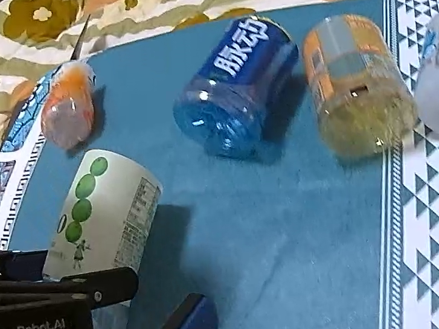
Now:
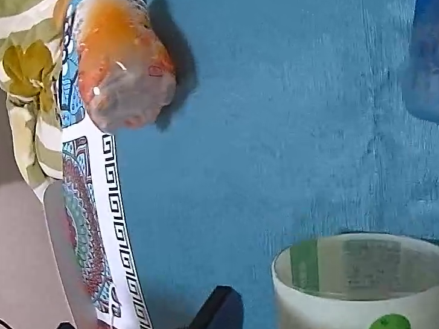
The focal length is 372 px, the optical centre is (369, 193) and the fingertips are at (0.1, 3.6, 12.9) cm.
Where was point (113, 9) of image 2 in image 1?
[79, 73]
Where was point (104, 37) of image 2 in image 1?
[70, 84]
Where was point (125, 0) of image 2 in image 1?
[87, 74]
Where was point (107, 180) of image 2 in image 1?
[18, 188]
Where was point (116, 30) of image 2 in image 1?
[77, 84]
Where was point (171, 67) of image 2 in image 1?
[92, 121]
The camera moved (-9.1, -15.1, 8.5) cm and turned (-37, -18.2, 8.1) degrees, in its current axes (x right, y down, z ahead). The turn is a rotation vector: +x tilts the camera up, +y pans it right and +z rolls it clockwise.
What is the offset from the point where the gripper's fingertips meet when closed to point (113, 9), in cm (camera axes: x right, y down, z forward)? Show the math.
Match in image 1: (79, 73)
Lens distortion: too large to triangulate
Depth by eye ≈ 15.6 cm
Right of the camera ≈ -14.8 cm
Down from the camera ≈ -10.6 cm
Offset = (right, down, depth) − fingertips = (-14.8, -10.6, 15.6) − (0.1, 3.6, 12.9) = (-14.9, -14.2, 2.7) cm
Between the fingers? no
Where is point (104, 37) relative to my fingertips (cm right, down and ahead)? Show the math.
Match in image 1: (70, 84)
Lens distortion: too large to triangulate
Depth by eye ≈ 14.9 cm
Right of the camera ≈ -14.3 cm
Down from the camera ≈ -8.5 cm
Offset = (right, down, depth) − fingertips = (-14.3, -8.5, 14.9) − (0.1, 3.6, 12.9) = (-14.4, -12.1, 2.0) cm
Between the fingers? no
